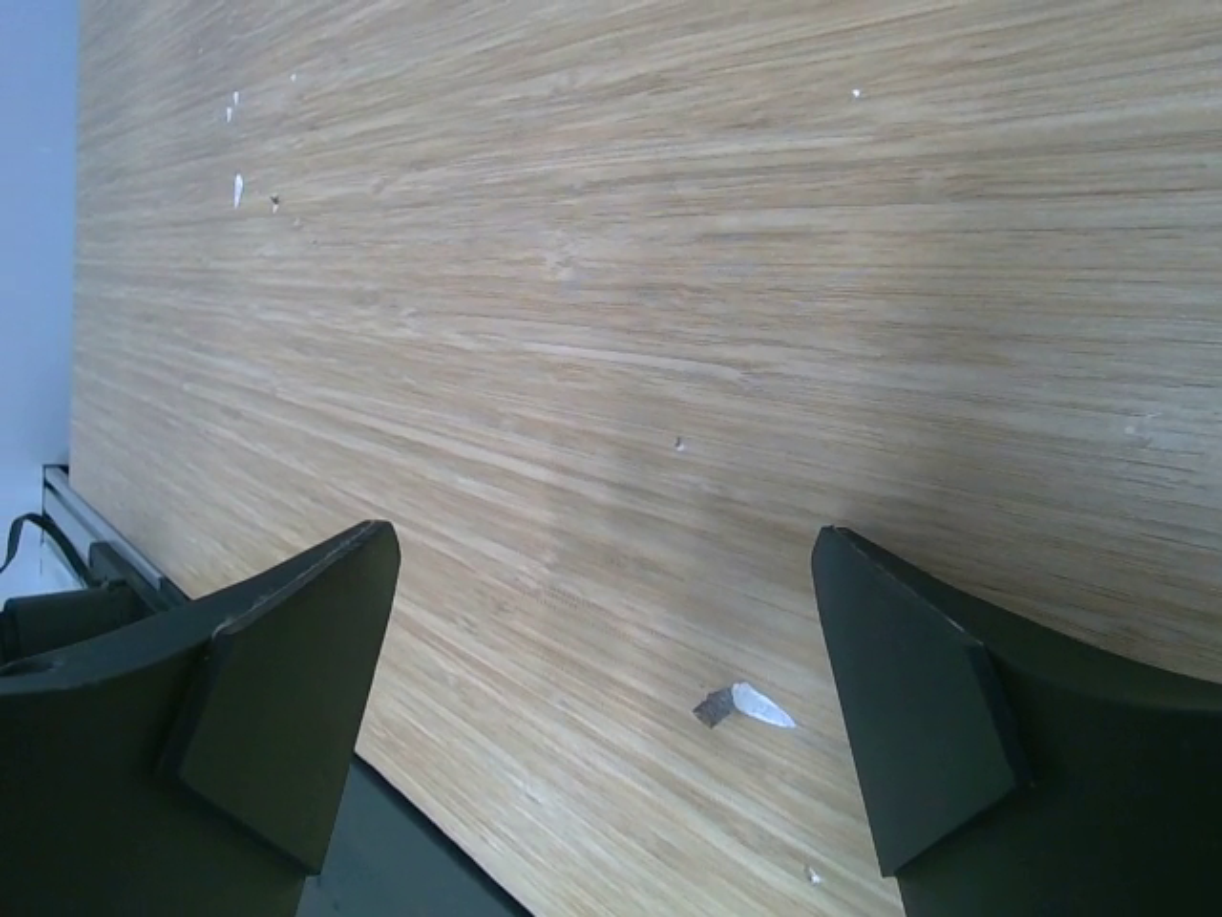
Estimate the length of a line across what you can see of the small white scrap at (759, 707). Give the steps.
Physical size ≈ 1.4 cm
Opposite edges: (732, 689), (787, 727)
Size in the image = √((787 - 732)² + (727 - 689)²) = 67 px
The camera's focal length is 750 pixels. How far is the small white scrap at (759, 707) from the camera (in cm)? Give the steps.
Depth = focal length × physical size / size in the image = 750 × 1.4 / 67 = 15.7 cm
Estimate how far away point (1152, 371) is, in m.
0.115
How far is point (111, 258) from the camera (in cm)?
52.0
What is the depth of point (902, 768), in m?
0.106
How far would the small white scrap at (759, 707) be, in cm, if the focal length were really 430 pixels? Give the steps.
Depth = focal length × physical size / size in the image = 430 × 1.4 / 67 = 9.0 cm
